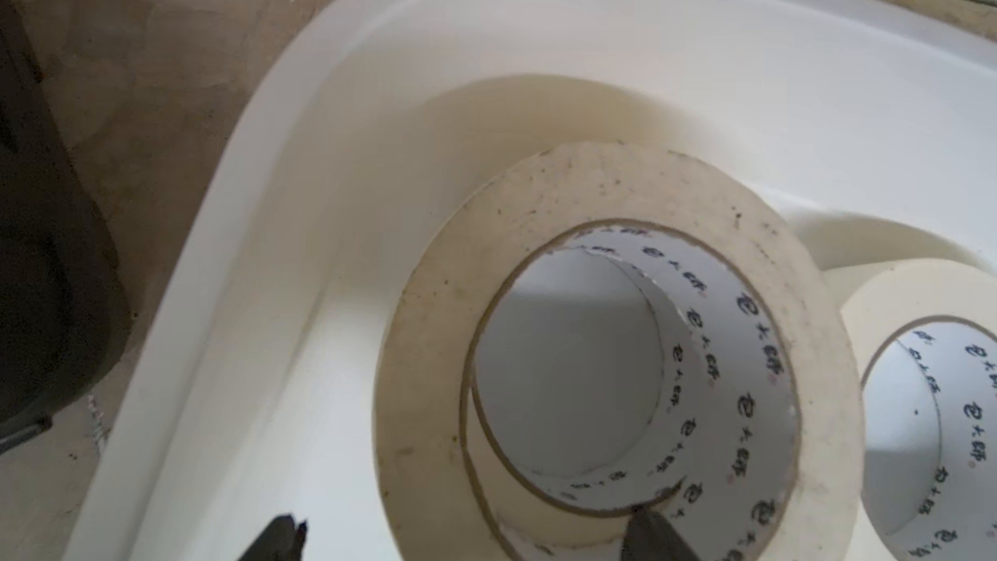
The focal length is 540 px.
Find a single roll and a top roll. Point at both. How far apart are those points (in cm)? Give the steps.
Single roll: pixel (935, 288), depth: about 18.1 cm
Top roll: pixel (619, 187), depth: about 12.6 cm
Offset in the image plane: about 12.5 cm
Depth offset = 18.1 - 12.6 = 5.5 cm
Total distance = sqrt(offset in the image plane^2 + depth offset^2) = sqrt(12.5^2 + 5.5^2) = 13.7 cm
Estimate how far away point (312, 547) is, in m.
0.169
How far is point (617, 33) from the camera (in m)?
0.133
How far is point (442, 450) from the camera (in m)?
0.111
